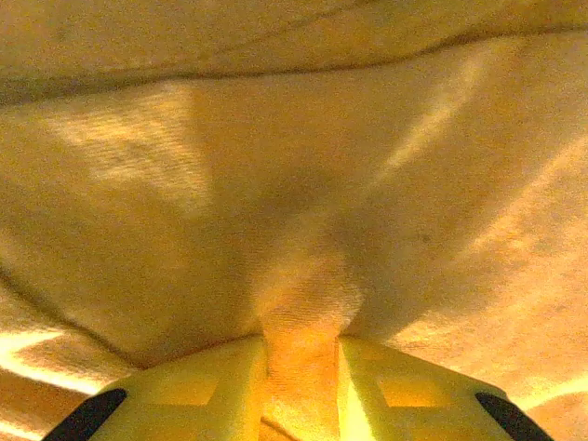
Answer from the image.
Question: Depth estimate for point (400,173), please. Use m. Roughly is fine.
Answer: Around 0.07 m.

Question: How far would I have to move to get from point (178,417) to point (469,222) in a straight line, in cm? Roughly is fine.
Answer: I get 7 cm.

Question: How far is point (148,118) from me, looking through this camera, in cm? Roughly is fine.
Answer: Approximately 6 cm.

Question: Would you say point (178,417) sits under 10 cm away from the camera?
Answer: yes

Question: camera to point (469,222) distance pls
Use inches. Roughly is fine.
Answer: 3 in or so.

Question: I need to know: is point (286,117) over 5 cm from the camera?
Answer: yes

